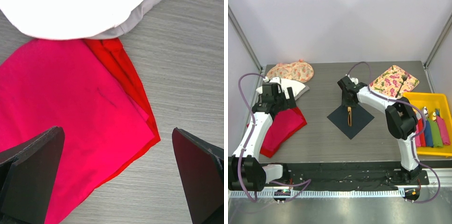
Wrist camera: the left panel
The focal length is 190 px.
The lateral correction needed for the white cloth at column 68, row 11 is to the left.
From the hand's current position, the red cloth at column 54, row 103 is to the left.
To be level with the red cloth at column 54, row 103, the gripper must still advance 9.6 centimeters.
